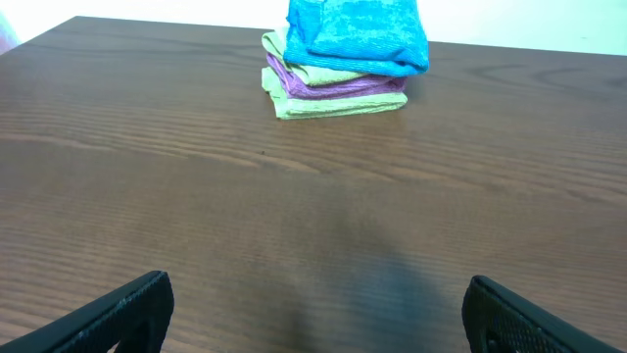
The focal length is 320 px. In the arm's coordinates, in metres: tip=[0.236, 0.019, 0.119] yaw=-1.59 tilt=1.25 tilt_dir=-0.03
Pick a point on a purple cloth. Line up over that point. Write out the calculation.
Purple cloth: pixel (368, 84)
Where the gripper would land: below the image
Gap right in the image ≈ 0.062 m
Gap up in the image ≈ 0.284 m
Image right, in the arm's axes = (cos(yaw), sin(yaw)) = (cos(-1.59), sin(-1.59)) = (-0.019, -1.000)
Image up, in the arm's axes = (-sin(yaw), cos(yaw)) = (1.000, -0.019)
Move = gap right × image right + gap up × image up = 0.062 × (-0.019, -1.000) + 0.284 × (1.000, -0.019) = (0.283, -0.067) m
New position = tip + move = (0.236, 0.019) + (0.283, -0.067) = (0.519, -0.048) m
Length of the move = √(0.283² + (-0.067)²) = 0.291 m
Already lined up (within 0.02 m)? 0.291 ≥ 0.02, so no
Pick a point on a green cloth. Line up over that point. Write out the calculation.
Green cloth: pixel (292, 108)
Where the gripper would land: below the image
Gap right in the image ≈ -0.024 m
Gap up in the image ≈ 0.264 m
Image right, in the arm's axes = (cos(yaw), sin(yaw)) = (cos(-1.59), sin(-1.59)) = (-0.019, -1.000)
Image up, in the arm's axes = (-sin(yaw), cos(yaw)) = (1.000, -0.019)
Move = gap right × image right + gap up × image up = -0.024 × (-0.019, -1.000) + 0.264 × (1.000, -0.019) = (0.264, 0.019) m
New position = tip + move = (0.236, 0.019) + (0.264, 0.019) = (0.500, 0.038) m
Length of the move = √(0.264² + 0.019²) = 0.265 m
Already lined up (within 0.02 m)? 0.265 ≥ 0.02, so no
